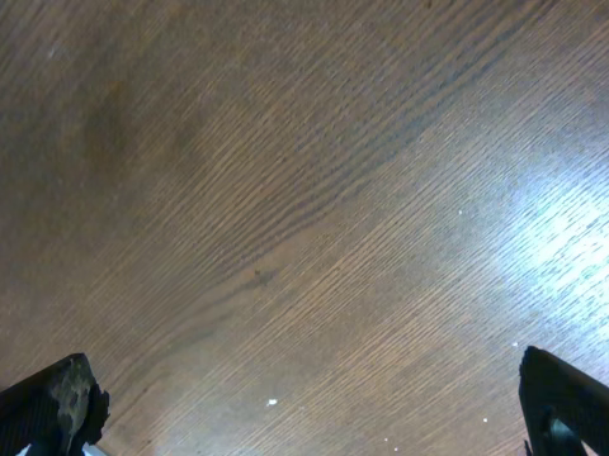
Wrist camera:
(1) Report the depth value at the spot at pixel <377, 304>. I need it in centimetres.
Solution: 24.2 cm
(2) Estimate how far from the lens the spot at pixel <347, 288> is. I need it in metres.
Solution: 0.240 m
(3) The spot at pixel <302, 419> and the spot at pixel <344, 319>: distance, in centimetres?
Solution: 7.6 cm
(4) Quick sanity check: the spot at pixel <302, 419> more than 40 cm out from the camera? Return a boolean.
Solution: false
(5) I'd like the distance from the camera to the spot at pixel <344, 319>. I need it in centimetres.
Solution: 24.5 cm
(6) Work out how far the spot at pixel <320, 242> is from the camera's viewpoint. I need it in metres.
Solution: 0.233 m
